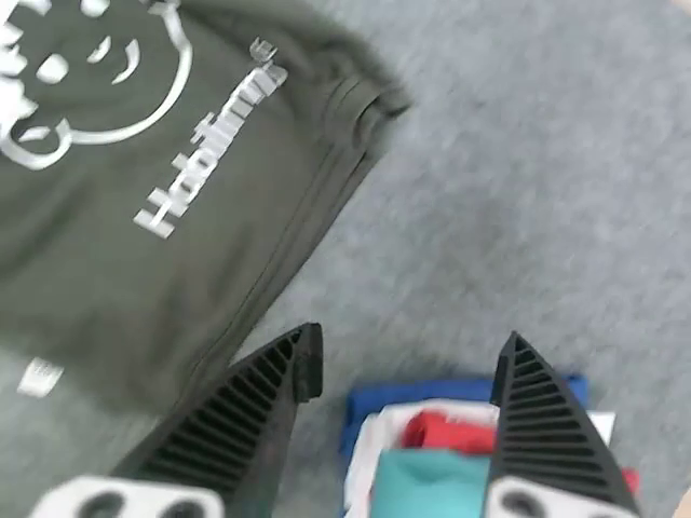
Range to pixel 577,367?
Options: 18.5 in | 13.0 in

13.0 in

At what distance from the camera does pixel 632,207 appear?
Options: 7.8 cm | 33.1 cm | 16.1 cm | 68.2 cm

33.1 cm

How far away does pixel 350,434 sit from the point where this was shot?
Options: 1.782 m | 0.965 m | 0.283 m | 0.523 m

0.283 m

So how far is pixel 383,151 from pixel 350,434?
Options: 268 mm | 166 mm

166 mm

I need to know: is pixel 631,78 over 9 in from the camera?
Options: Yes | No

Yes

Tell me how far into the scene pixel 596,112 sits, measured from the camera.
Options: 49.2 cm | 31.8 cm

31.8 cm

